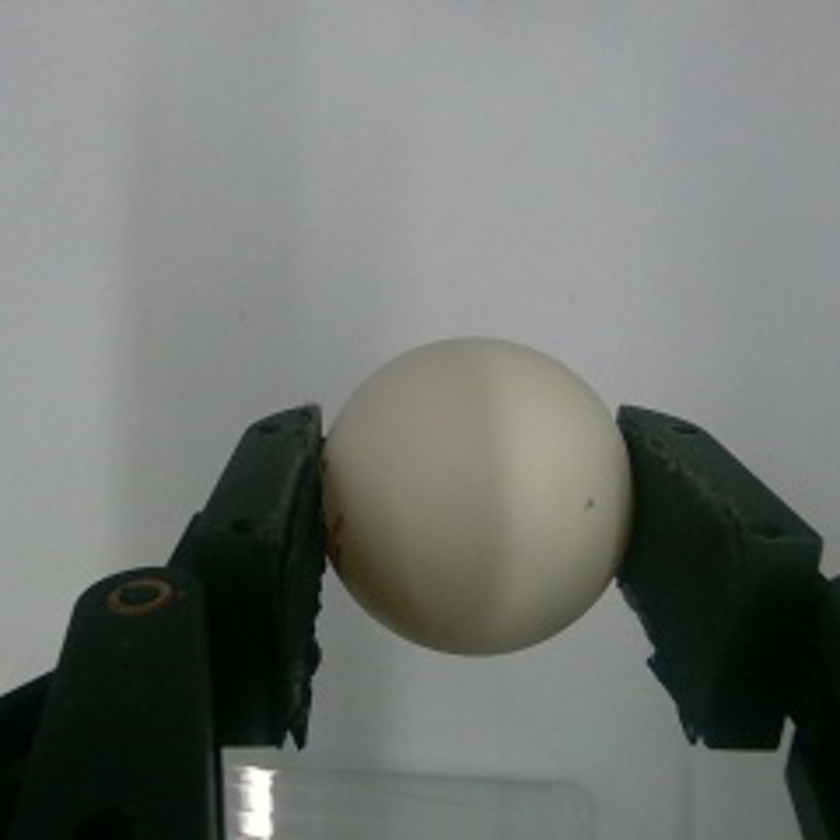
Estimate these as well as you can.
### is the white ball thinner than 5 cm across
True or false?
true

